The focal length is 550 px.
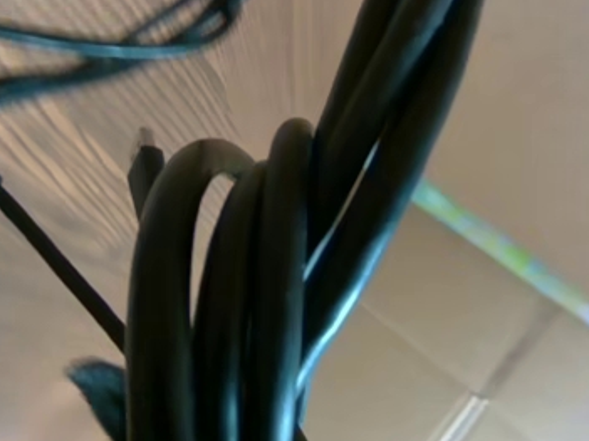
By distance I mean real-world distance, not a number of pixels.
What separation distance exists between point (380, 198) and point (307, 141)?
0.01 metres

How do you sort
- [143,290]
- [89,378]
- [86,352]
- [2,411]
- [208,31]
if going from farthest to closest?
[86,352] > [2,411] > [208,31] > [89,378] > [143,290]

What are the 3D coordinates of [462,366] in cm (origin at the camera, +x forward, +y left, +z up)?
(97.8, -28.2, -24.8)

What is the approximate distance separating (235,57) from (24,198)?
21.6 centimetres

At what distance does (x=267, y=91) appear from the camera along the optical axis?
0.56m

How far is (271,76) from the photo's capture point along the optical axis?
1.790 feet

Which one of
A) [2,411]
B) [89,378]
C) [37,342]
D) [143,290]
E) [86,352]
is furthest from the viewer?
[86,352]

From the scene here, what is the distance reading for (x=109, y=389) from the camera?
241 mm

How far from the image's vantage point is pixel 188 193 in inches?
3.02

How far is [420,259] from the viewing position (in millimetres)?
1038

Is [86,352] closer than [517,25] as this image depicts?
No

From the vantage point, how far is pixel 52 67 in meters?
0.30

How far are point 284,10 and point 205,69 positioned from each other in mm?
99

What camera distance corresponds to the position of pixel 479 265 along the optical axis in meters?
1.03

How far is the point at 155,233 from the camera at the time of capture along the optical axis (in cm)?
7.2

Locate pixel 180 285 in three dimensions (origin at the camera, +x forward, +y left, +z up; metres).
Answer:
(0.069, 0.015, -0.008)

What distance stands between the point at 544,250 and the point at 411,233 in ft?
0.72

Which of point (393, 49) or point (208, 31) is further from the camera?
point (208, 31)

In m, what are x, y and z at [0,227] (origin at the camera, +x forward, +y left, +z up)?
(0.356, 0.203, -0.005)

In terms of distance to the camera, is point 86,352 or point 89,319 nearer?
point 89,319

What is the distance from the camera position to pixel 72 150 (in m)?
0.37

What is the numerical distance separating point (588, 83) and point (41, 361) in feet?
2.04

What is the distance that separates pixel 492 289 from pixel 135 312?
1.02 meters
